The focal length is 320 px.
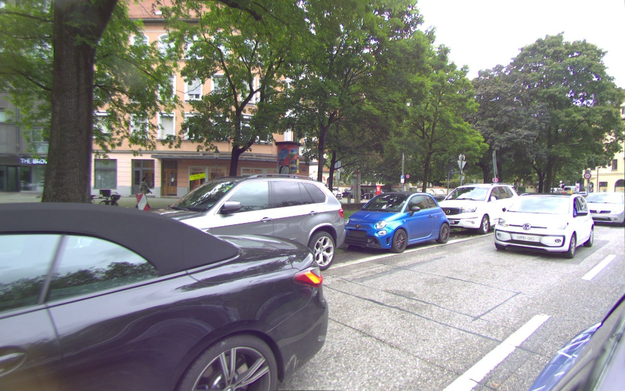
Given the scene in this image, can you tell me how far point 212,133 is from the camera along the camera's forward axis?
21237 millimetres

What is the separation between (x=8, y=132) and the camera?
2866cm

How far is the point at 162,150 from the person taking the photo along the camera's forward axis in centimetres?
2947

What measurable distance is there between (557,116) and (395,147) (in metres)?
22.7

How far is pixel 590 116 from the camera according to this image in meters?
28.5

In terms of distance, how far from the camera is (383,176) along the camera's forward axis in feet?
158

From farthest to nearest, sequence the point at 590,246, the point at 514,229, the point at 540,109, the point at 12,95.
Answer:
the point at 540,109
the point at 12,95
the point at 590,246
the point at 514,229

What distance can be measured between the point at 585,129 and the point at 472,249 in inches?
1379

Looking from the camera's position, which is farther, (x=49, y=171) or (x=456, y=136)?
(x=456, y=136)

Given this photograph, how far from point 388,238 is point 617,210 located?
44.3ft

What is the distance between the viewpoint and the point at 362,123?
45.6 feet

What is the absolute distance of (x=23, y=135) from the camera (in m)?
18.1

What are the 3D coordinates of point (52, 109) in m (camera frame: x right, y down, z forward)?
(-6.65, -2.05, 8.41)

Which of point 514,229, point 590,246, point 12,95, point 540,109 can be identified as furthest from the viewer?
point 540,109

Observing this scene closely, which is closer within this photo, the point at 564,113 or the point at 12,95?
the point at 12,95

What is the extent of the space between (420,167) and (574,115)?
18637 millimetres

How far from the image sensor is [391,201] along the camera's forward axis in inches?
396

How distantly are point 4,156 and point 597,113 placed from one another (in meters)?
52.4

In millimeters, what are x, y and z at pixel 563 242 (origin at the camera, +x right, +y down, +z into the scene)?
(5692, 1083, 7210)

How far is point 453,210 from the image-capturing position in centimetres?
1176

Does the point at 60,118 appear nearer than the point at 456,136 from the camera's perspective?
Yes

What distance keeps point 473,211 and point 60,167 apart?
40.9 feet

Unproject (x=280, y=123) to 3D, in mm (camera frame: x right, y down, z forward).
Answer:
(-1384, -3290, 16137)
